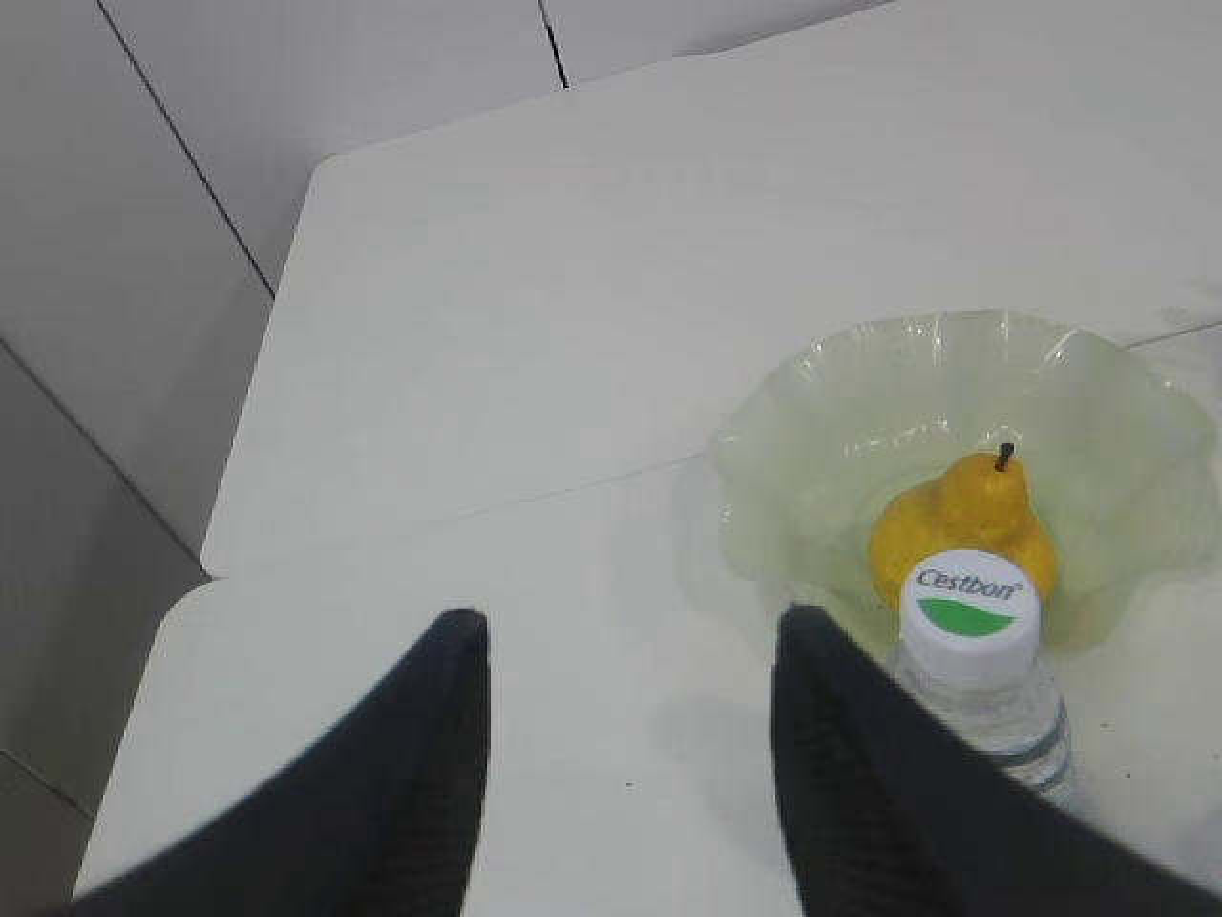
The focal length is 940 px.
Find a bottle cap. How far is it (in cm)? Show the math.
Location: (969, 606)
Edges: (970, 551), (970, 688)
Apparent size = 688 − 551 = 137 px
Physical size ≈ 3.3 cm
Depth = focal length × physical size ÷ apparent size = 940 × 3.3 ÷ 137 = 22.6 cm
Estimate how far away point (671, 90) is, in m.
0.927
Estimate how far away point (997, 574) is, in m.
0.231
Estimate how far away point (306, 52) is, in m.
0.943
